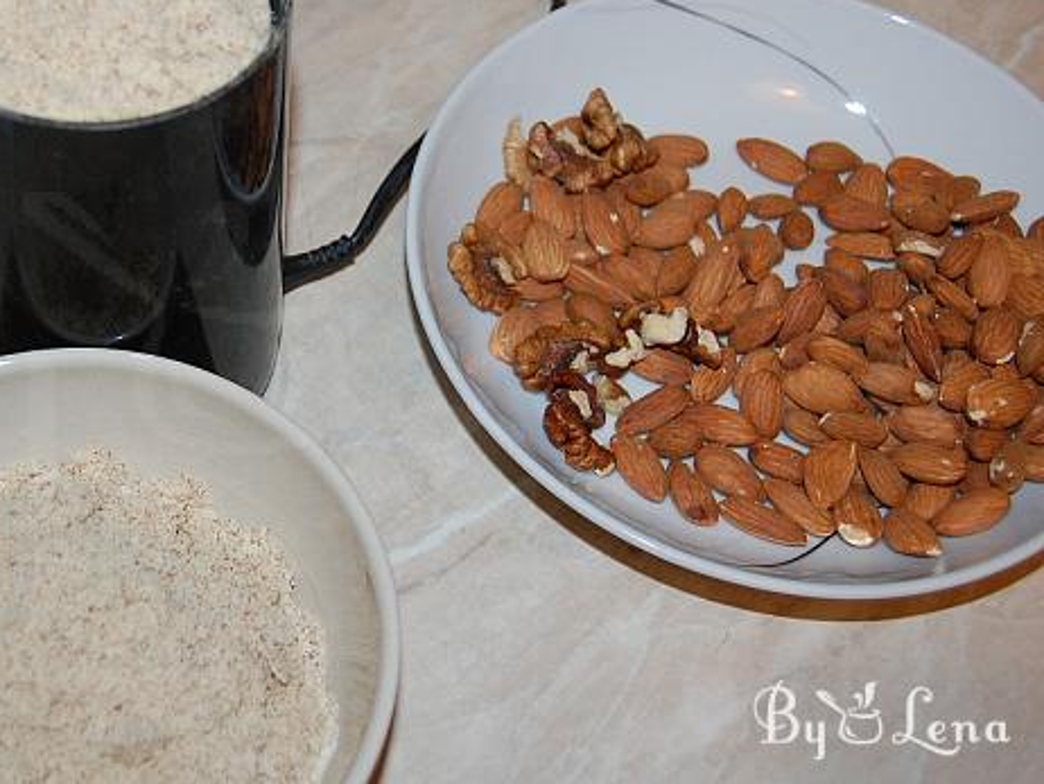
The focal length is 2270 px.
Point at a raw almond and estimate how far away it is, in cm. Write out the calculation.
Location: (823, 389)
Opposite edges: (785, 378), (864, 401)
Span in pixels = √((864 - 785)² + (401 - 378)²) = 82 px
True span ≈ 2.2 cm
Distance from the camera = focal length · true span / span in pixels = 2270 · 2.2 / 82 = 60.9 cm
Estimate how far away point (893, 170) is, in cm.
66.4
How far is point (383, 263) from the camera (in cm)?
64.1
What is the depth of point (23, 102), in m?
0.49
